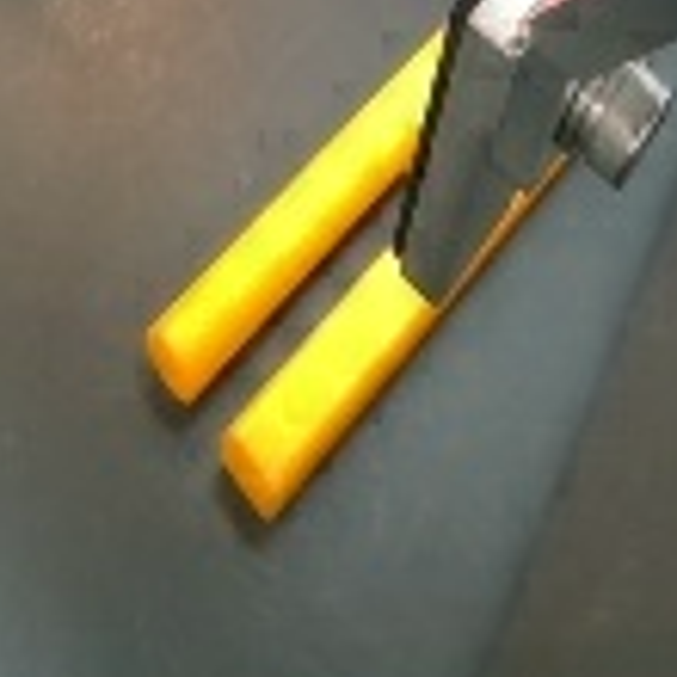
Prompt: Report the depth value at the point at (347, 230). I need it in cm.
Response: 23.1 centimetres

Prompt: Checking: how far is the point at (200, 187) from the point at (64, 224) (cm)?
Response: 3.4 centimetres

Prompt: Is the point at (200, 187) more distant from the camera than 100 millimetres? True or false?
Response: True

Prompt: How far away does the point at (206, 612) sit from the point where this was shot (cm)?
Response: 20.1 centimetres

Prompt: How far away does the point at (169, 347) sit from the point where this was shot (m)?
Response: 0.204 metres

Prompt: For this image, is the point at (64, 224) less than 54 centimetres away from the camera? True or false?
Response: True

